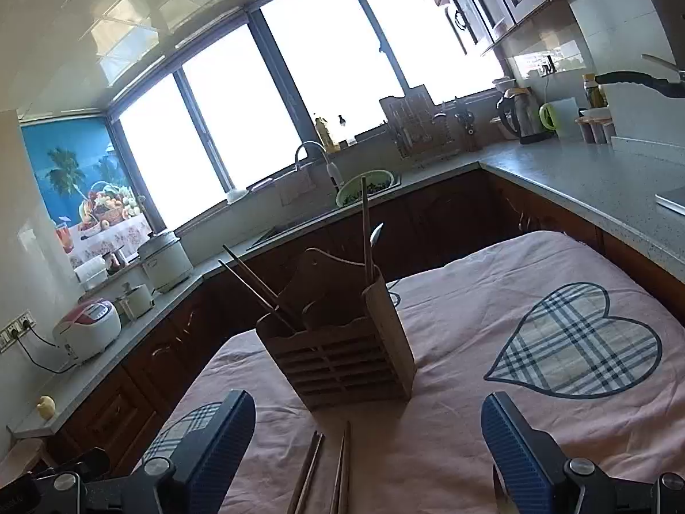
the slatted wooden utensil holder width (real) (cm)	15.0
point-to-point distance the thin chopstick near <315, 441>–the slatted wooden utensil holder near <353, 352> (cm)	11.1
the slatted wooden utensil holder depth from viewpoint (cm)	36.1
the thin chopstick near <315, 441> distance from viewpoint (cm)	36.7
